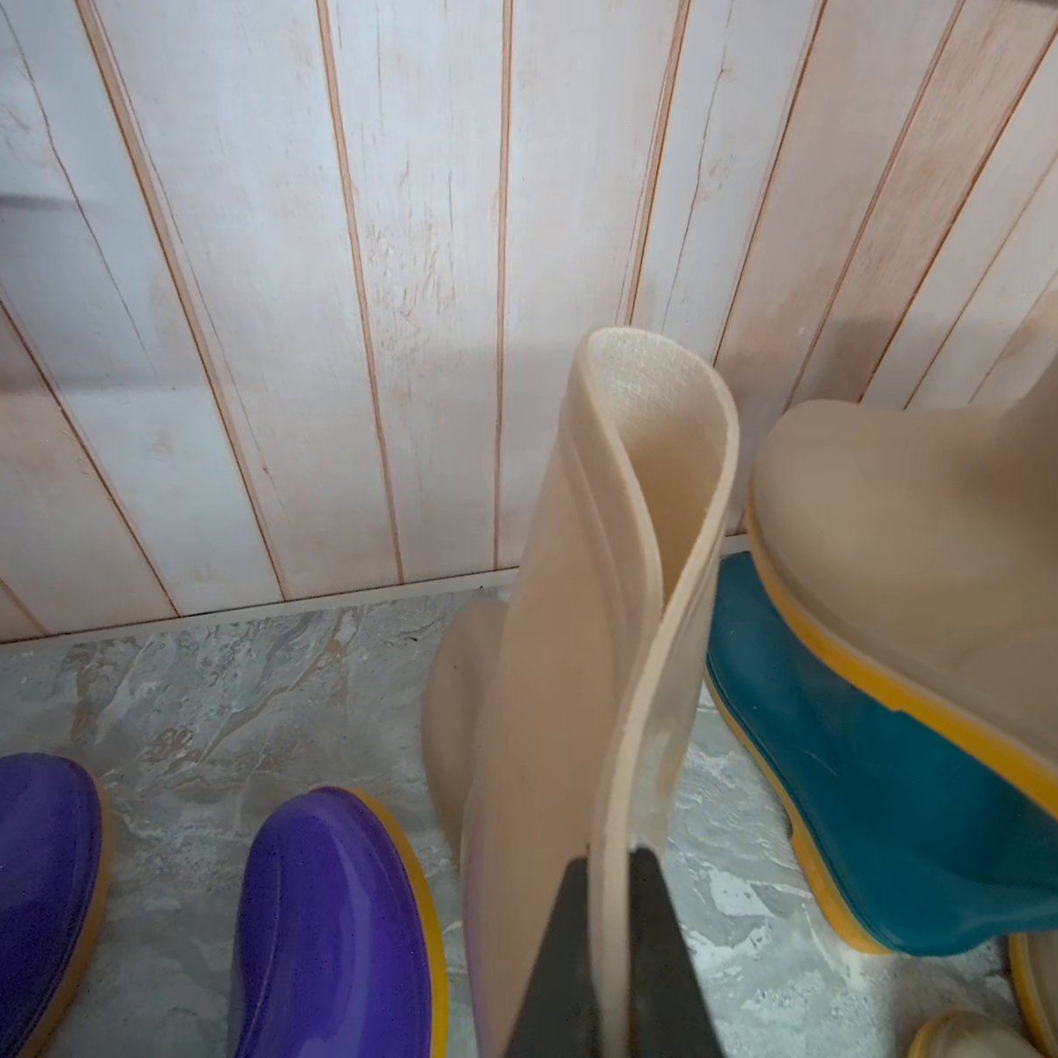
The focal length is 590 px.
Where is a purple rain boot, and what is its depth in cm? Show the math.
Location: (340, 986)
Edges: (238, 922), (436, 922)
Size in the image = 436 - 238 = 198 px
Real size ~ 7.8 cm
Depth = focal length * real size / size in the image = 590 * 7.8 / 198 = 23.2 cm
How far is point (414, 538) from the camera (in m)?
0.41
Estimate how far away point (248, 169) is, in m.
0.24
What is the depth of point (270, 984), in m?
0.21
